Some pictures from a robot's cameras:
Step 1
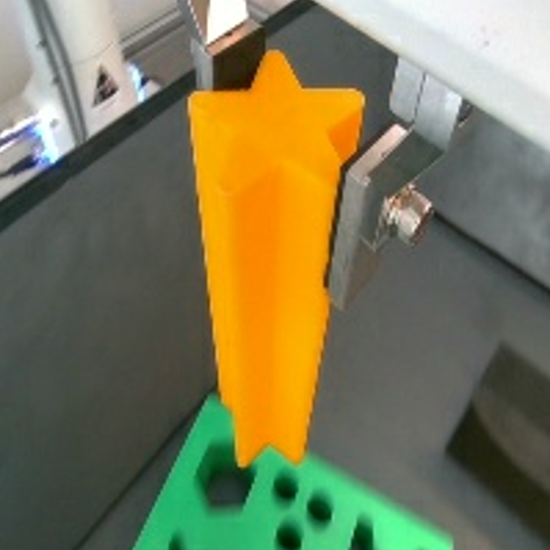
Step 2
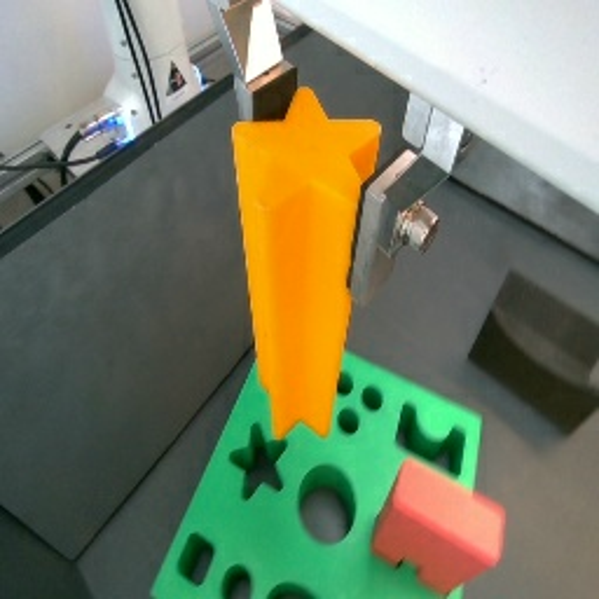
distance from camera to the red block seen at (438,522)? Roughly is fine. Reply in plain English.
The red block seen at (438,522) is at a depth of 9 inches.
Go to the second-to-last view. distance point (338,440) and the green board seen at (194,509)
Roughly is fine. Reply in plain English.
The segment joining point (338,440) and the green board seen at (194,509) has a length of 6 inches.
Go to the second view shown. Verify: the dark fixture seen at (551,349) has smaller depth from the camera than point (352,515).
no
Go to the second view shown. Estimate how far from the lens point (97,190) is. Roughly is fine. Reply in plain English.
Point (97,190) sits 14 inches from the camera.
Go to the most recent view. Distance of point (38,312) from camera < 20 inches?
yes
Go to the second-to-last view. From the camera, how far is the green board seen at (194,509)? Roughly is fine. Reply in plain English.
The camera is separated from the green board seen at (194,509) by 14 inches.
